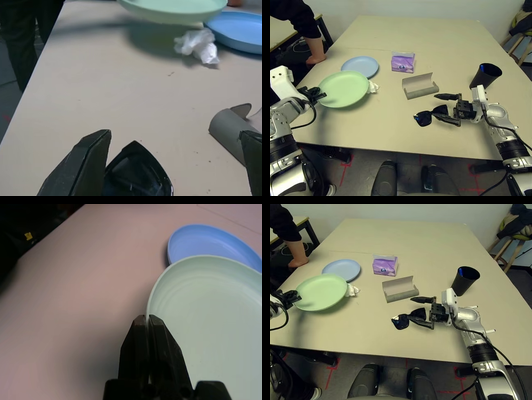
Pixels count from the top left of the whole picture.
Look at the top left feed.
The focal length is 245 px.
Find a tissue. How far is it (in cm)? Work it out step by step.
Location: (198, 44)
Edges: (176, 52), (215, 45)
Apparent size = √((215 - 176)² + (52 - 45)²) = 40 px
True size ≈ 5.9 cm
Distance = focal length · true size / apparent size = 245 · 5.9 / 40 = 36.1 cm
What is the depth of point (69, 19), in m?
0.462
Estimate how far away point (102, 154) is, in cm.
11.0
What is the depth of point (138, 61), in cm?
36.0
